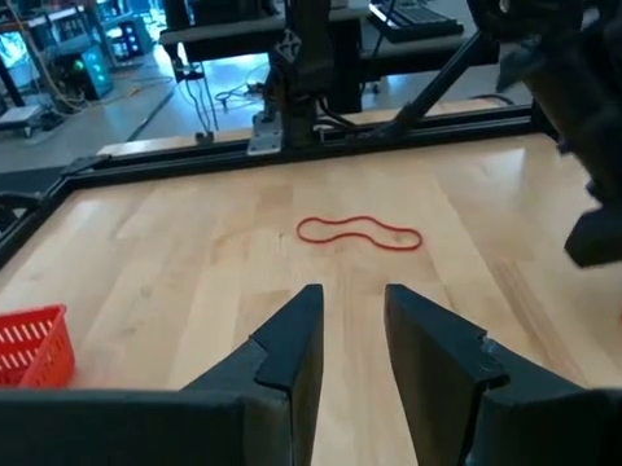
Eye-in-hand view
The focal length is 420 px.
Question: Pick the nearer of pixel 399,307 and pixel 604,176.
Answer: pixel 399,307

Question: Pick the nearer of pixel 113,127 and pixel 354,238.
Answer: pixel 354,238

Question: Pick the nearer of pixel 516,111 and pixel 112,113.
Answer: pixel 516,111

